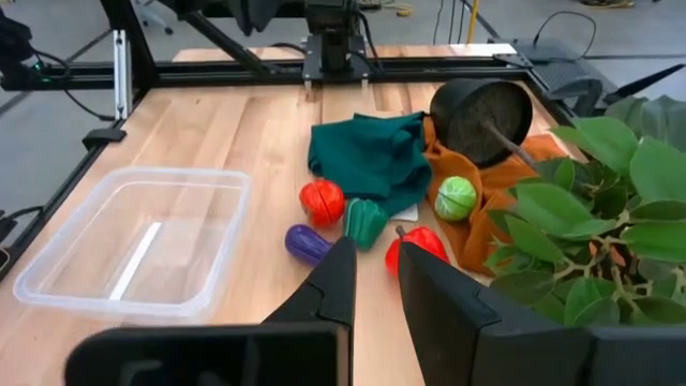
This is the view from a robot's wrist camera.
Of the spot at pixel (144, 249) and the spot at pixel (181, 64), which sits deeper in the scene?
The spot at pixel (181, 64)
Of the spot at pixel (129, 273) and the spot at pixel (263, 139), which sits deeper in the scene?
The spot at pixel (263, 139)
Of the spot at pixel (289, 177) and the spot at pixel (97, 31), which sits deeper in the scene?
The spot at pixel (97, 31)
